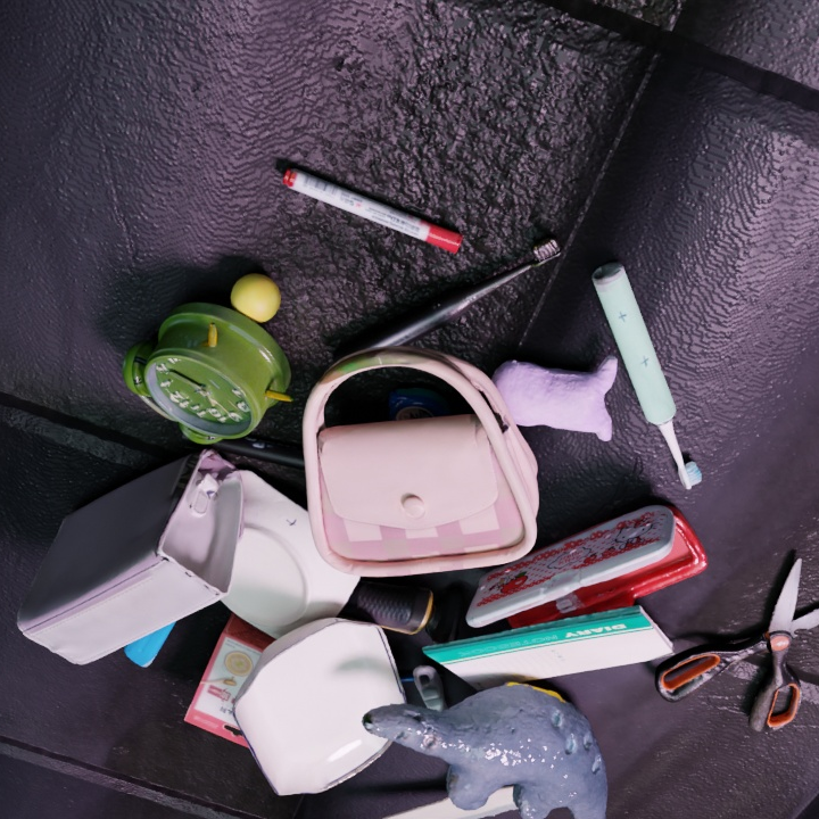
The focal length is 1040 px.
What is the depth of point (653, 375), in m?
0.846
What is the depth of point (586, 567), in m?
0.890
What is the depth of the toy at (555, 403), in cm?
86.8
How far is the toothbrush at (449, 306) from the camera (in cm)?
84.3
